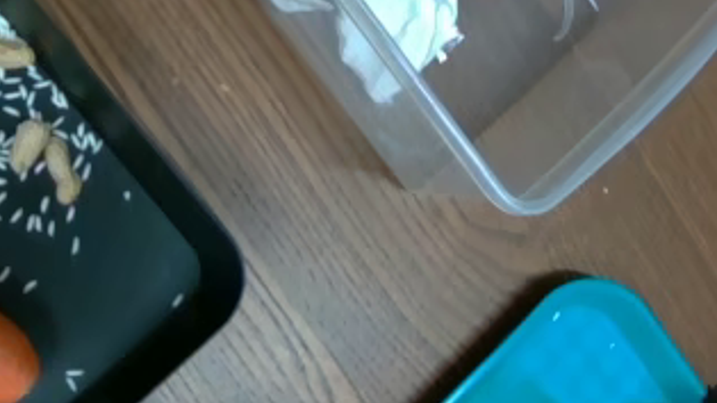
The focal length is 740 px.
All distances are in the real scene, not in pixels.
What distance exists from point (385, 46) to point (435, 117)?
32 millimetres

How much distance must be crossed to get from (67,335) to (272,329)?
0.09m

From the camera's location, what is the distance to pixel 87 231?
31.0cm

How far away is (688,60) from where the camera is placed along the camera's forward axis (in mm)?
307

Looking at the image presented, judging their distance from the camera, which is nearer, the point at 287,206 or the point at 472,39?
the point at 287,206

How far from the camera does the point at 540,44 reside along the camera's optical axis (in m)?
0.40

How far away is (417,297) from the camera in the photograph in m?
0.37

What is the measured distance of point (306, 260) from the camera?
1.143 ft

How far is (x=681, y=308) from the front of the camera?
43.3 centimetres

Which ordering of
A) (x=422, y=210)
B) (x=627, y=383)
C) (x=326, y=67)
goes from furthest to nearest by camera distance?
(x=627, y=383), (x=422, y=210), (x=326, y=67)

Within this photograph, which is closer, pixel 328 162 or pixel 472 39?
pixel 328 162

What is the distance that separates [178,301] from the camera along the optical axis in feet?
1.07

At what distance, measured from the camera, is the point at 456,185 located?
1.092 ft

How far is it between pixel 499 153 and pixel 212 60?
0.14 meters

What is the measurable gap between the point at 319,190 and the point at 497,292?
109 mm

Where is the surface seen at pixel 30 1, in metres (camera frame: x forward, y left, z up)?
(0.289, 0.132, 0.080)

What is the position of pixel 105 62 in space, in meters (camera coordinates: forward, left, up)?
(0.317, 0.110, 0.061)

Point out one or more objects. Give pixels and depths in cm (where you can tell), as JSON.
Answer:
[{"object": "clear tub", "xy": [643, 35]}, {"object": "black tray", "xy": [119, 285], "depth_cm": 31.5}]
